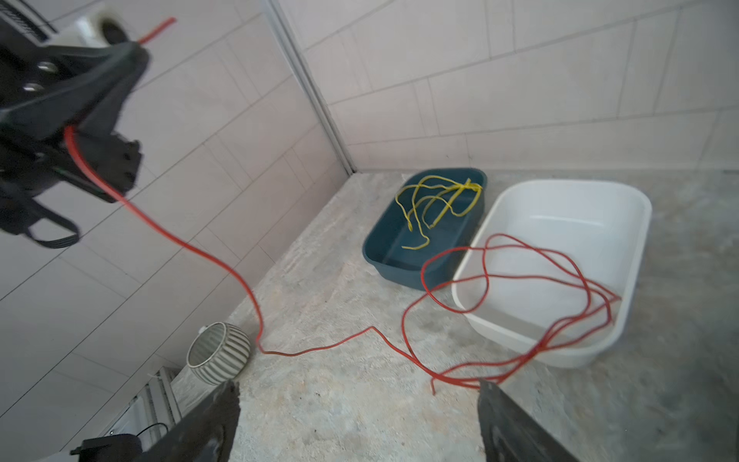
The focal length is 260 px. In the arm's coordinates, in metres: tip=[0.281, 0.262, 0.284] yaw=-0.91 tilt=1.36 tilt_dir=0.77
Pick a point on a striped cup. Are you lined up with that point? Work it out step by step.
Striped cup: pixel (218, 352)
Spot straight below the gripper: below the image
Offset right in the image ~ -0.352 m
Offset up in the image ~ 0.198 m
Image right, in the arm's axes = (cos(yaw), sin(yaw)) = (cos(-0.91), sin(-0.91)) = (0.614, -0.790)
Image up, in the arm's axes = (-sin(yaw), cos(yaw)) = (0.790, 0.614)
Move = offset right * image right + offset up * image up = -0.352 * (0.614, -0.790) + 0.198 * (0.790, 0.614) = (-0.060, 0.400) m
Goal = tip + move = (0.281, 0.262) + (-0.060, 0.400) = (0.221, 0.662) m
Distance to move = sqrt((-0.060)**2 + 0.400**2) = 0.404 m
Lined up (within 0.02 m)? 0.404 >= 0.02, so no
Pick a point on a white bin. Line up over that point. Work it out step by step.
White bin: pixel (559, 184)
Spot straight below the gripper: below the image
Offset right in the image ~ 0.234 m
Offset up in the image ~ 0.302 m
Image right, in the arm's axes = (cos(yaw), sin(yaw)) = (cos(-0.91), sin(-0.91)) = (0.614, -0.790)
Image up, in the arm's axes = (-sin(yaw), cos(yaw)) = (0.790, 0.614)
Move = offset right * image right + offset up * image up = 0.234 * (0.614, -0.790) + 0.302 * (0.790, 0.614) = (0.382, 0.001) m
Goal = tip + move = (0.281, 0.262) + (0.382, 0.001) = (0.663, 0.263) m
Distance to move = sqrt(0.382**2 + 0.001**2) = 0.382 m
Already lined up (within 0.02 m)? 0.382 >= 0.02, so no
